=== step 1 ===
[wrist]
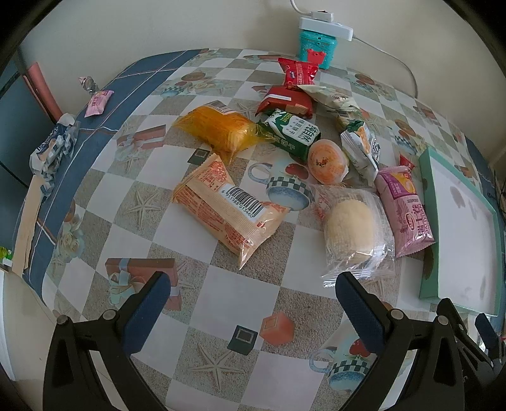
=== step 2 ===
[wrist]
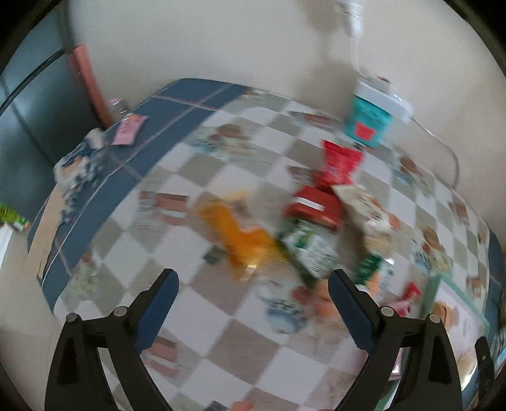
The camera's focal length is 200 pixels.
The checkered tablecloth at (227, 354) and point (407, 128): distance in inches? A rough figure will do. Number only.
21
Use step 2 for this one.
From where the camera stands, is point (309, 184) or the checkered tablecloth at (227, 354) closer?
checkered tablecloth at (227, 354)
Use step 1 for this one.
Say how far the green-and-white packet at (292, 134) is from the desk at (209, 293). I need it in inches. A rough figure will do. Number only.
7
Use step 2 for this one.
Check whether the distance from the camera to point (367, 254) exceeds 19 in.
nope
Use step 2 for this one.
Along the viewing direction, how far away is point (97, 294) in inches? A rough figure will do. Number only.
8
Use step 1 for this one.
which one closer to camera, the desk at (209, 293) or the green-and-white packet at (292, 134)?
desk
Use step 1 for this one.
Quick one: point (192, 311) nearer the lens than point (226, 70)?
yep
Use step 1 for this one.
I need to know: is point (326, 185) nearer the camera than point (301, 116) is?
yep
